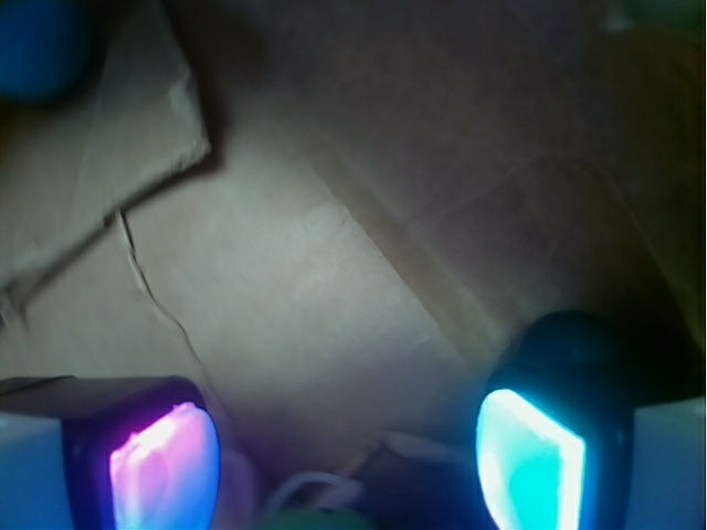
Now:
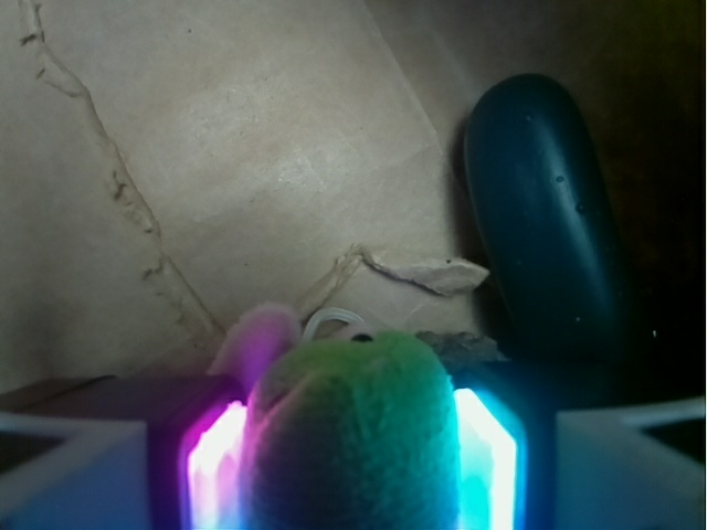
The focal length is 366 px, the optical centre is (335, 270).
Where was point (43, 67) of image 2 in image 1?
[155, 314]
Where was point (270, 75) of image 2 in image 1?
[303, 303]
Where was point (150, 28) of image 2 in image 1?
[221, 281]
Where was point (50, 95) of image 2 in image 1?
[161, 333]
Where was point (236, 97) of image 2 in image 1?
[282, 322]
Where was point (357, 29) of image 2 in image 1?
[362, 257]
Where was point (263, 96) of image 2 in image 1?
[300, 318]
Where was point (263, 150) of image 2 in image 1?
[303, 357]
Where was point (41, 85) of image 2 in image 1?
[155, 326]
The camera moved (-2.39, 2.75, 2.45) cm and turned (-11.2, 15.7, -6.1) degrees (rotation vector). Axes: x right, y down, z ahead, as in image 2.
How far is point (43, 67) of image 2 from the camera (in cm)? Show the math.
Same point in image 1: (155, 314)
Lens distortion: too large to triangulate
Estimated depth: about 6.7 cm
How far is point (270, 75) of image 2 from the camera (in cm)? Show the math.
Same point in image 1: (303, 303)
Lens distortion: small
Corrected for the turn = (303, 303) rotated by (11.2, -15.7, 6.1) degrees = (197, 221)
Parallax in y = 221 - 75 = 146 px
Pixels from centre = 221 - 270 = -49 px
Depth = (focal length * move down - pixels from centre * move ahead) / parallax = (366 * 2.75 - (-49) * 2.45) / 146 = (1006.5 - (-120.05)) / 146 = 1126.55 / 146 = 7.7 cm
